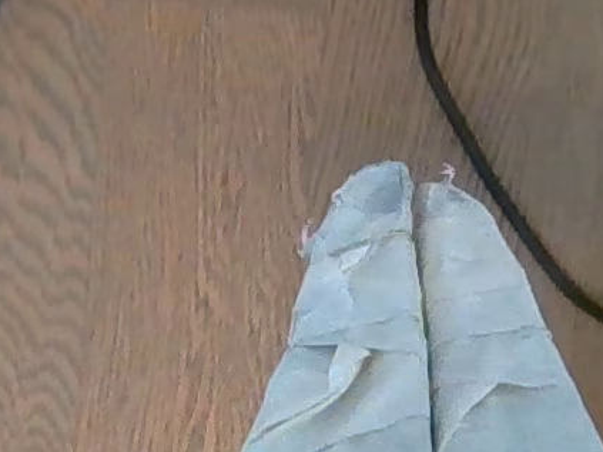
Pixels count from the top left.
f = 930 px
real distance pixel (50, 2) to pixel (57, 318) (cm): 20.0
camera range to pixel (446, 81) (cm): 56.9
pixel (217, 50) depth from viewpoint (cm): 57.6
